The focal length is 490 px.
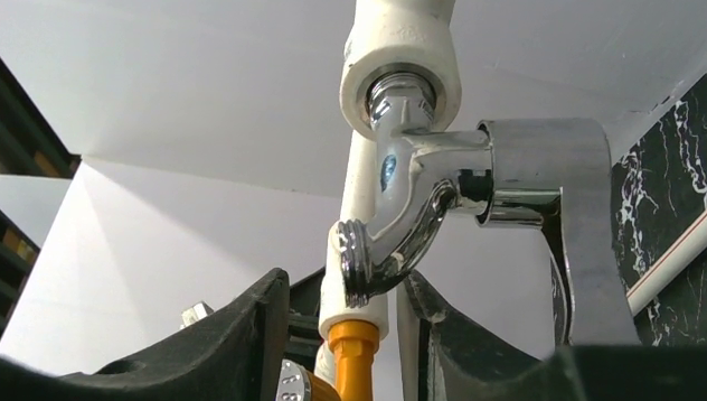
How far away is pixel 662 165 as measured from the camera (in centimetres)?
60.9

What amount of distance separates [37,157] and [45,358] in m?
2.295

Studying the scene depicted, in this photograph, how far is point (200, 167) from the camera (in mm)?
972

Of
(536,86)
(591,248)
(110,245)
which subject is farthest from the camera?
(110,245)

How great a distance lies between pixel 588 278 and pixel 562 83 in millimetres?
595

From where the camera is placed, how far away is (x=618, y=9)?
0.532 meters

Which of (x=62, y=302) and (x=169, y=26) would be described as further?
(x=62, y=302)

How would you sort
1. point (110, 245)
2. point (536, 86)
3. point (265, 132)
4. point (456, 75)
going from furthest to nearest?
point (110, 245), point (265, 132), point (536, 86), point (456, 75)

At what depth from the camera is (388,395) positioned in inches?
31.67

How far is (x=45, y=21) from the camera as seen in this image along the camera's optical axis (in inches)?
27.02

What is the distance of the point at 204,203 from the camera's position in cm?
97.1

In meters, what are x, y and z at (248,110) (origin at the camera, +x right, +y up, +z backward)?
(-0.167, 0.143, -0.789)

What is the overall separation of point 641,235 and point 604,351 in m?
0.698

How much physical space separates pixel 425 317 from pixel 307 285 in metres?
0.342

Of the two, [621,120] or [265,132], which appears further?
[265,132]

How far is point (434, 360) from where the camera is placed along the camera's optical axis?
0.081 meters

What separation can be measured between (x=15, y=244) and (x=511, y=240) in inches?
104.73

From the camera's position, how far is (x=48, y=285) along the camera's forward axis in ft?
2.875

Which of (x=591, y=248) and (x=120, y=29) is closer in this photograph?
(x=591, y=248)

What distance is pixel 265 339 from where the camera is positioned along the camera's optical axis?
0.111 meters

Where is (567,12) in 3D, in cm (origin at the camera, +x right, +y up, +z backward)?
(24.2, 21.1, -54.8)

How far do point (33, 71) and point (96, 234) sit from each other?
1.003 ft

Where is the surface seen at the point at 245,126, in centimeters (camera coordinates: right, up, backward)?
(-18.0, 12.4, -82.6)
